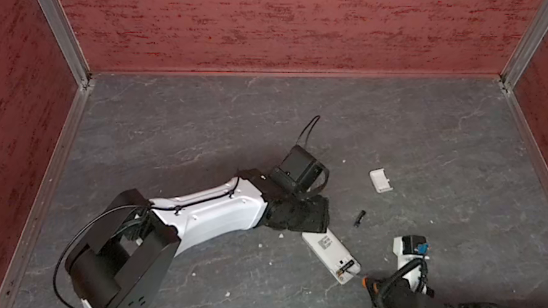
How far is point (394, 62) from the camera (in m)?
1.24
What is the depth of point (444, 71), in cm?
127.4
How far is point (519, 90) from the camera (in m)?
1.26
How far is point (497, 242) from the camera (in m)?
0.94
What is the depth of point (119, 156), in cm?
106.8
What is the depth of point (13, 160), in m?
0.95
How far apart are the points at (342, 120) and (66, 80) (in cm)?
74.7
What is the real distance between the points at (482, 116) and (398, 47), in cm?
28.2
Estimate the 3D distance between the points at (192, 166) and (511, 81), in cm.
91.2
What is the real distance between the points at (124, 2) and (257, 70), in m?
0.39
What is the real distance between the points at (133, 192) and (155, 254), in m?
0.08
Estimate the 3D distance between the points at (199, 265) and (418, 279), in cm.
43.0
